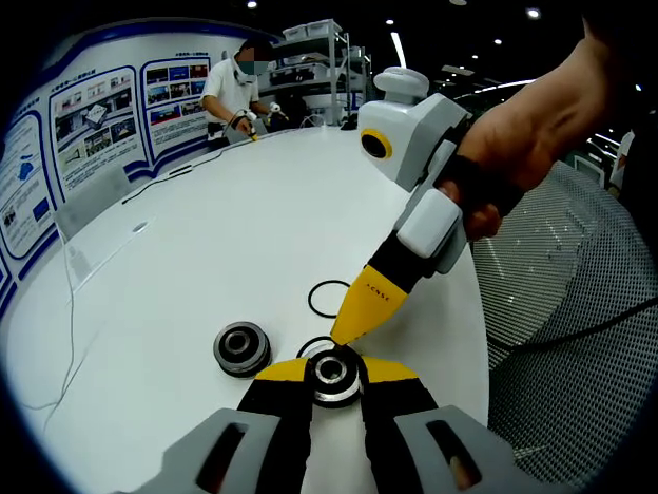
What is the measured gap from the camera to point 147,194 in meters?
0.591

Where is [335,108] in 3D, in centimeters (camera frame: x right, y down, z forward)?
(6.6, -146.2, 203.2)

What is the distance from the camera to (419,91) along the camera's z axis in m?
0.122

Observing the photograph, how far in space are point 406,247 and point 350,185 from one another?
13.15 inches

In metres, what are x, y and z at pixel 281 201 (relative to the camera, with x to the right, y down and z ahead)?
(-0.084, -0.080, 0.379)

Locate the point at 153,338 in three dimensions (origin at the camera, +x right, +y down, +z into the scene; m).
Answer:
(-0.174, 0.088, 0.156)

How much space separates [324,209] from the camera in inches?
13.35

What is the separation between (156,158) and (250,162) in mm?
1840

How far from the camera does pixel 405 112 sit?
0.383 ft

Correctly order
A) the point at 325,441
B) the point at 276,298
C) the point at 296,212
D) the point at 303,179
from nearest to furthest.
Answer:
1. the point at 325,441
2. the point at 276,298
3. the point at 296,212
4. the point at 303,179

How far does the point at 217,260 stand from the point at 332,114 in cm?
242.8

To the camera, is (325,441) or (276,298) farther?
(276,298)

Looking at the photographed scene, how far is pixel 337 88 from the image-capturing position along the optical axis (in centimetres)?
236.6

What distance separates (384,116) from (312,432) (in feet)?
0.681

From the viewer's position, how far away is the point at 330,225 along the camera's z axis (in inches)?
11.80

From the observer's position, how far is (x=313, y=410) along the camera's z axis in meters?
0.117

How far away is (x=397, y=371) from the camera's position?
0.087 metres

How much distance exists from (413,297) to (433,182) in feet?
0.388

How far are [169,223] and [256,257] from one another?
263 millimetres

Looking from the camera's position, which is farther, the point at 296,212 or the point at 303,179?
the point at 303,179

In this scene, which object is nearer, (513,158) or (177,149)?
(513,158)

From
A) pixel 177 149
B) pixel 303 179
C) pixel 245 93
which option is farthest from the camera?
pixel 177 149

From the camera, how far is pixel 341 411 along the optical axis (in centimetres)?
11.5
